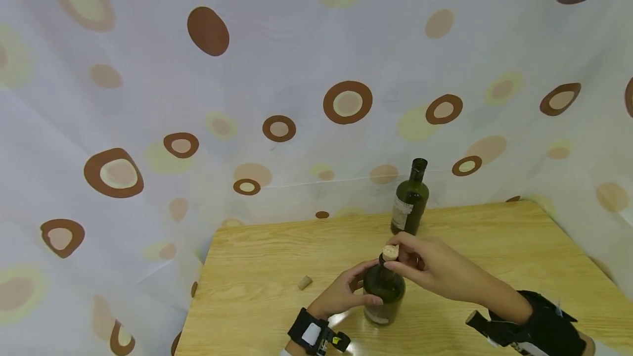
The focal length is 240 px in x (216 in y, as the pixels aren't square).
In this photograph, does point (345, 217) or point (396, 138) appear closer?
point (396, 138)

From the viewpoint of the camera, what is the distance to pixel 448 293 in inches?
11.65

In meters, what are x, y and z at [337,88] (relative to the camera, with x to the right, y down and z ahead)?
(0.053, -0.197, 0.479)

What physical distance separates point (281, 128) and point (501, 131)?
501 millimetres

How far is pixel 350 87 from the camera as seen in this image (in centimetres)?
47.9

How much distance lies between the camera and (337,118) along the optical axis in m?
0.528

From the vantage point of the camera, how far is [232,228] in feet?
2.643

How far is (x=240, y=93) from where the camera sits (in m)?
0.481

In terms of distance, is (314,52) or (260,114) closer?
(314,52)

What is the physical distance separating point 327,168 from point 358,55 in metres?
0.292

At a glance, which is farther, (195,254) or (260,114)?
(195,254)

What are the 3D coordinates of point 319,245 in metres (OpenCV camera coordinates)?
(0.025, 0.218, 0.724)

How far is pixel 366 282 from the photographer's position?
0.441 meters

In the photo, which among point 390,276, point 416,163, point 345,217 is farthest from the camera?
point 345,217

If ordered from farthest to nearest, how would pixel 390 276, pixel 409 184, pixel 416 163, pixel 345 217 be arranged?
pixel 345 217, pixel 409 184, pixel 416 163, pixel 390 276

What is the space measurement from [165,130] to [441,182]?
0.704 m

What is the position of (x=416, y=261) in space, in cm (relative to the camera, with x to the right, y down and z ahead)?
(16.0, 13.9, 37.0)

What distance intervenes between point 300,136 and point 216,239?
483 millimetres

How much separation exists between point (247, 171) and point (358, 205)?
0.347 m

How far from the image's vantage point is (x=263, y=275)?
0.679 m

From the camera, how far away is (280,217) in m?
0.786

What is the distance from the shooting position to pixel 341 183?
66.9 centimetres

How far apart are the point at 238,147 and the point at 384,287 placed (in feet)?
1.472
